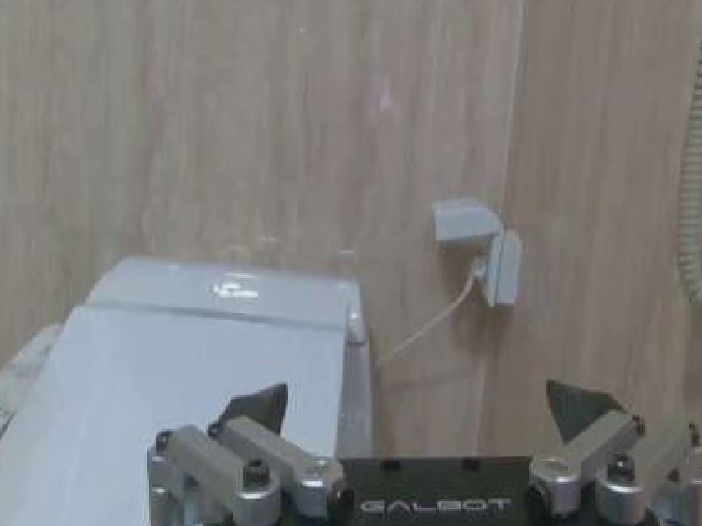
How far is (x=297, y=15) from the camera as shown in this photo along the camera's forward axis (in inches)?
40.32

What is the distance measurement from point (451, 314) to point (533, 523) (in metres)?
0.976

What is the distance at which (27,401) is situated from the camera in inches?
26.87

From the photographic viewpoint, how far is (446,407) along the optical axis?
1.114 m

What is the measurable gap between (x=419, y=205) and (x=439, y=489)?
94.6 cm

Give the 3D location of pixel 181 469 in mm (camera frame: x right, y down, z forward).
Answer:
(-48, 44, 163)

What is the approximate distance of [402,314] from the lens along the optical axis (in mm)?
1102

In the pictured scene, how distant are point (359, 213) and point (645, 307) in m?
0.619

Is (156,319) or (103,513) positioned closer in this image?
(103,513)

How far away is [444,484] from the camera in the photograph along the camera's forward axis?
14.6cm

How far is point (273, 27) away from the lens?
102.8 centimetres

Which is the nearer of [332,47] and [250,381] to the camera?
[250,381]

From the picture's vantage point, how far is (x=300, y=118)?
41.44 inches

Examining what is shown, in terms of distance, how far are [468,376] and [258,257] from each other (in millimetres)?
459

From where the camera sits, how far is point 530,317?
87.8 centimetres

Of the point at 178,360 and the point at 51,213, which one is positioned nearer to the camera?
the point at 178,360

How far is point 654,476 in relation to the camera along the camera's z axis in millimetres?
140

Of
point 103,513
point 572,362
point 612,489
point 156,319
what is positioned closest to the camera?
point 612,489

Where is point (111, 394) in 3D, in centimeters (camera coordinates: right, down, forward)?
(-28.9, 11.8, 69.2)

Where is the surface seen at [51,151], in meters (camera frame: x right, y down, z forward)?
(-0.565, -0.160, 1.074)

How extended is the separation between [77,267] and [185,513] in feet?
3.435

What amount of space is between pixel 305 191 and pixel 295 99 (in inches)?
5.27

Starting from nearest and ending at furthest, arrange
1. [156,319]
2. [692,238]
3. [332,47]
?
1. [692,238]
2. [156,319]
3. [332,47]
